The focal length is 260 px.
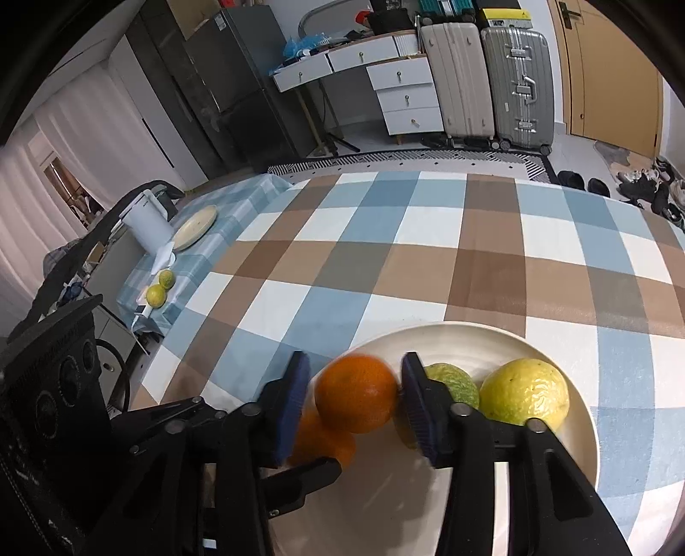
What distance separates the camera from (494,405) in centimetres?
11.0

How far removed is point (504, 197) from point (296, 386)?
0.294 meters

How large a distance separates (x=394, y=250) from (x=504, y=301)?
0.381 feet

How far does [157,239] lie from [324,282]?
0.895 metres

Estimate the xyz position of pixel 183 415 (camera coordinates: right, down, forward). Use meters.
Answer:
(-0.107, 0.075, 0.126)

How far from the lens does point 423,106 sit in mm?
1152

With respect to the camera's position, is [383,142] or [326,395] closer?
[326,395]

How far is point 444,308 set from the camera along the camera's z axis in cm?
19.8

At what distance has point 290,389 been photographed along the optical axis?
0.290 ft

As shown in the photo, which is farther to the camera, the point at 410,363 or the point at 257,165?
the point at 257,165

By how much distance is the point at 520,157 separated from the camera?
1054 mm

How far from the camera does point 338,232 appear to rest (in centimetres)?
30.1

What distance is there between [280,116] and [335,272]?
1.788 m

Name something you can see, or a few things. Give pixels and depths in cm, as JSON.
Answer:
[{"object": "side desk", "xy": [205, 252], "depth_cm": 59.9}, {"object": "orange", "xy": [357, 399], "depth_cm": 9.8}, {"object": "yellow fruit", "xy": [525, 396], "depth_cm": 9.9}, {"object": "green fruit", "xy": [459, 384], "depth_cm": 11.7}]

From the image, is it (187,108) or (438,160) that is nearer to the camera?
(438,160)

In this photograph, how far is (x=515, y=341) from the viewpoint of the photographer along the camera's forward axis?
13.6cm

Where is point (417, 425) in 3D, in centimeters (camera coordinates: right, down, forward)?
(2.2, 4.6, 8.4)

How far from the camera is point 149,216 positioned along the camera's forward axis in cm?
71.4
